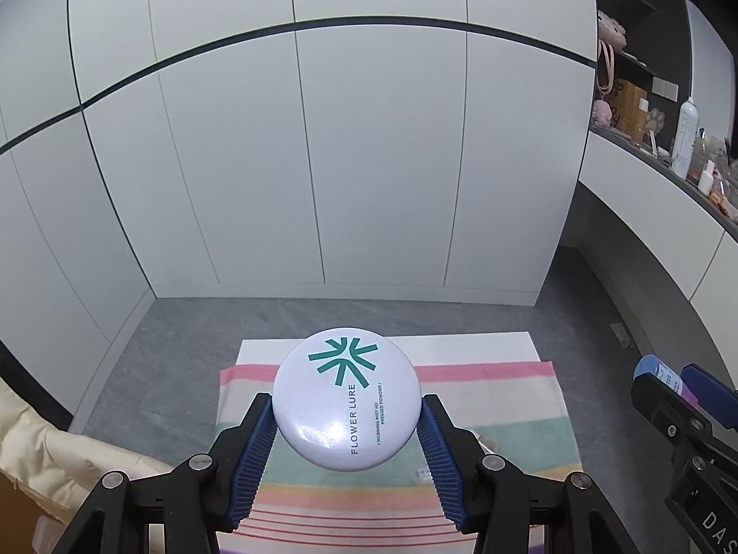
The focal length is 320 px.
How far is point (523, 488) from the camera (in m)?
0.064
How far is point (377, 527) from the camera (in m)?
0.334
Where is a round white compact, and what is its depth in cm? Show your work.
Position in the image: (345, 398)
Endpoints: (272, 399), (421, 399)
Apparent size = 421 - 272 = 149 px
Real size ≈ 5.6 cm
Distance = focal length · real size / apparent size = 320 · 5.6 / 149 = 12.0 cm
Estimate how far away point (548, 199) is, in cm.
85.7
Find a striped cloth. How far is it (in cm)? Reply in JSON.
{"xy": [388, 550], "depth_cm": 31.1}
